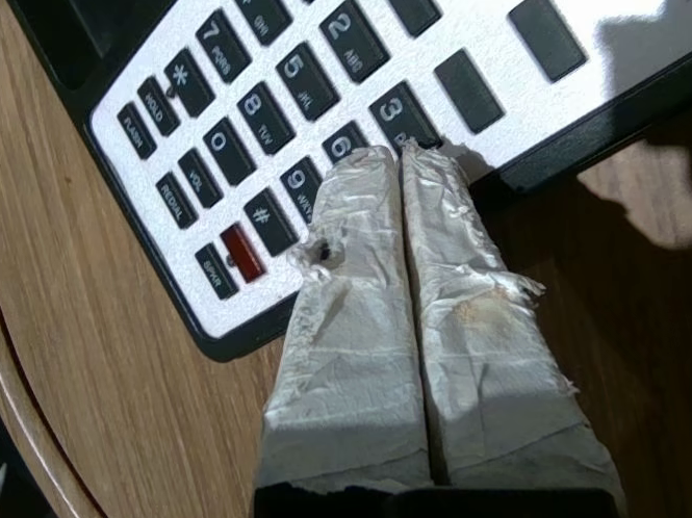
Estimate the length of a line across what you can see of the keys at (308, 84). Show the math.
Real span ≈ 1.5 cm
Opposite edges: (289, 53), (325, 112)
Span in pixels = √((325 − 289)² + (112 − 53)²) = 69 px
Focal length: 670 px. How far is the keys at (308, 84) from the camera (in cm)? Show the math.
Depth = focal length × real span / span in pixels = 670 × 1.5 / 69 = 14.6 cm
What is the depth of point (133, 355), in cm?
25.3
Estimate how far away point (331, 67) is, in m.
0.140
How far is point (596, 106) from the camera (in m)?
0.112
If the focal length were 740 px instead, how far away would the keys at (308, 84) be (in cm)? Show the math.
Depth = focal length × real span / span in pixels = 740 × 1.5 / 69 = 16.1 cm
